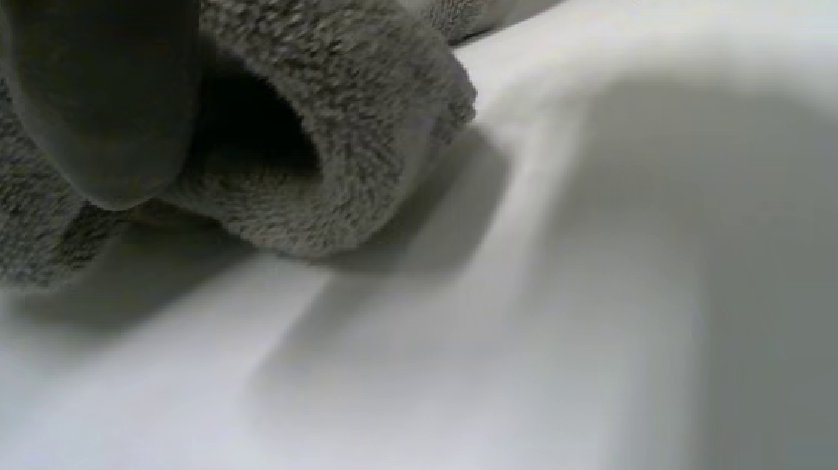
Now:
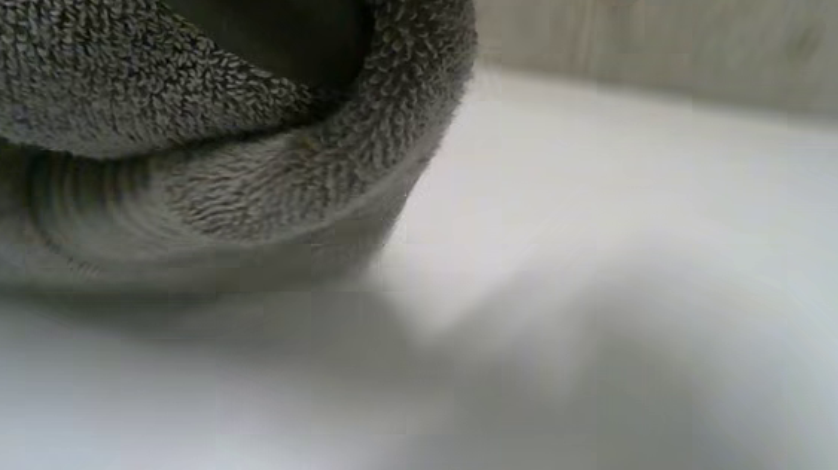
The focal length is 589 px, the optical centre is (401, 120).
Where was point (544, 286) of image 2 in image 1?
[701, 34]
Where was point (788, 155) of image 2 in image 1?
out of view
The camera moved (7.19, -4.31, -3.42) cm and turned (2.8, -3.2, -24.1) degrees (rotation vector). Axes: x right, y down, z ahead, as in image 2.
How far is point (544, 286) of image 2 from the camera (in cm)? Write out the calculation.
Match in image 1: (701, 34)
Lens distortion: small
With the camera's turn undone = (701, 34) rotated by (-2.8, 3.2, 24.1) degrees = (746, 201)
Disparity in x = 746 − 544 = 202 px
Pixels from centre = 746 − 401 = 345 px
Depth = (focal length × move right − pixels from centre × move ahead) / disparity = (589 × 7.19 − 345 × (-3.42)) / 202 = (4234.91 − (-1179.9)) / 202 = 5414.81 / 202 = 26.8 cm
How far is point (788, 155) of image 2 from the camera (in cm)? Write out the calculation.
Match in image 1: out of view, so can't triangulate
Estimated depth ≈ 46.6 cm
